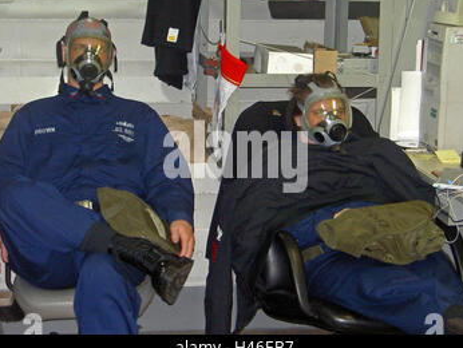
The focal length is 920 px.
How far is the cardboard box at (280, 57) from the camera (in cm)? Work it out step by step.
Edges: (254, 58), (313, 62)
Real size ≈ 27.9 cm
Apparent size = √((313 − 254)² + (62 − 58)²) = 59 px
Distance from the camera = focal length × real size ÷ apparent size = 920 × 27.9 ÷ 59 = 435.1 cm
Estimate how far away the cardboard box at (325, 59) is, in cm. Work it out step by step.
Edges: (313, 61), (338, 61)
Real size ≈ 11.6 cm
Apparent size = 338 − 313 = 25 px
Distance from the camera = focal length × real size ÷ apparent size = 920 × 11.6 ÷ 25 = 426.9 cm
